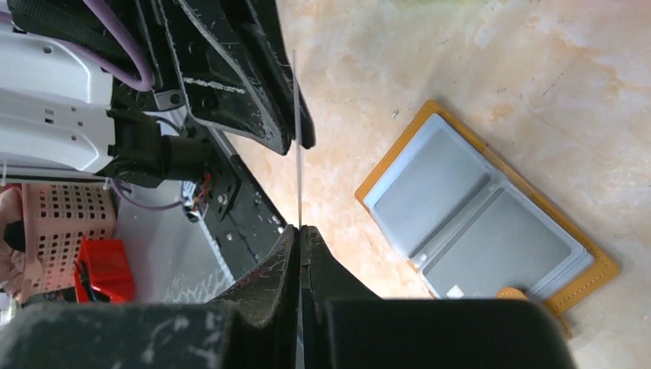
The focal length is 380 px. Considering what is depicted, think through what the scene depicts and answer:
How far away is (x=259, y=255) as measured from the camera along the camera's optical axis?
0.45 metres

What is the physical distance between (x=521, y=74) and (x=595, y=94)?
0.144 feet

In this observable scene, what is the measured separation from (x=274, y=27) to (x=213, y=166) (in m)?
0.37

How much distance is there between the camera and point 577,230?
0.22 meters

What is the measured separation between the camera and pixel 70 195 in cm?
81.8

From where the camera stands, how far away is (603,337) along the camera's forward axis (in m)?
0.21

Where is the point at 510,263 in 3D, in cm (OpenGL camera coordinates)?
(11.3, -4.8, -23.3)

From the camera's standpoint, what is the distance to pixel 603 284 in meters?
0.21

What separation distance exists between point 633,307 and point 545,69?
14.0 cm

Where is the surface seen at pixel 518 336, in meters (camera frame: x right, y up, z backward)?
(0.016, -0.013, -0.033)

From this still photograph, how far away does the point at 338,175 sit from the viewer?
1.178 ft

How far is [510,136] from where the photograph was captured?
0.809 feet

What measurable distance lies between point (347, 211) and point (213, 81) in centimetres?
19.5

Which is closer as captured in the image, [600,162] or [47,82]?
[600,162]

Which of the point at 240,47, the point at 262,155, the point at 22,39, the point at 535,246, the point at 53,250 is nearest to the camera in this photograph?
the point at 240,47

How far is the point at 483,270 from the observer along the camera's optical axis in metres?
0.24

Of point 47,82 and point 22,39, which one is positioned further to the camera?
point 47,82

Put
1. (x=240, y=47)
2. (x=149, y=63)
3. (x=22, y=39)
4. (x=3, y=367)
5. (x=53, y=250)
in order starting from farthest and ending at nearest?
(x=53, y=250)
(x=22, y=39)
(x=149, y=63)
(x=240, y=47)
(x=3, y=367)

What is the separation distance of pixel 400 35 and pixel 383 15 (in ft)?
0.09

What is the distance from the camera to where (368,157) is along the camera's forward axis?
1.090 ft

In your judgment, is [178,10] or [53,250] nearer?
[178,10]

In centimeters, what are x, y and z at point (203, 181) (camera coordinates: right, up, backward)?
(-17.5, 0.5, -53.4)

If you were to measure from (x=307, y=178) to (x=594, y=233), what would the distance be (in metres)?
0.25
